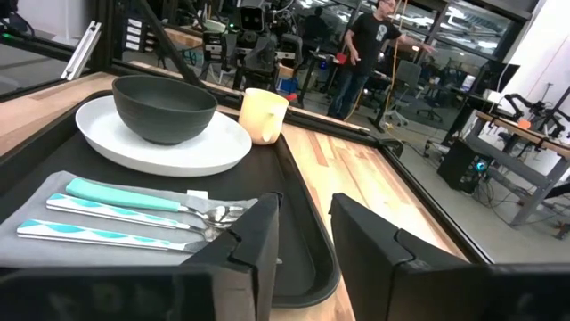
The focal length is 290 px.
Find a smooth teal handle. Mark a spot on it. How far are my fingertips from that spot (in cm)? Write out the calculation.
Where the fingertips would meet: at (310, 209), depth ≈ 10.9 cm
Smooth teal handle: at (84, 190), depth ≈ 29.3 cm
Forward = object depth − fingertip depth = 29.3 − 10.9 = 18.4 cm
Right of the fingertips ≈ -21.2 cm
Down from the fingertips ≈ 1.2 cm
Distance = √(forward² + right² + down²) = √(18.4² + (-21.2)² + 1.2²) = 28.1 cm
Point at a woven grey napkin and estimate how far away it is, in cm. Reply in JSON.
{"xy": [24, 252], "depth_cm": 22.4}
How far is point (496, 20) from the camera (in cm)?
396.0
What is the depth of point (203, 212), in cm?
32.8
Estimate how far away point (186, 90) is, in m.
0.50
